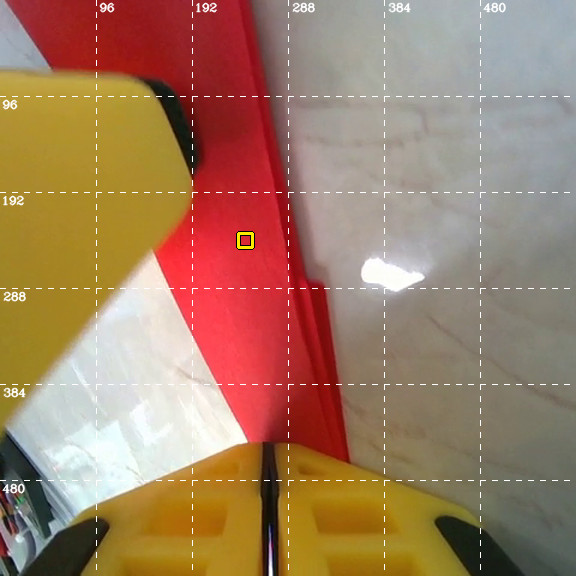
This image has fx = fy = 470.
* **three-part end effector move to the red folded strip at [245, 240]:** 4 mm left, 47 mm up, 1 mm forward
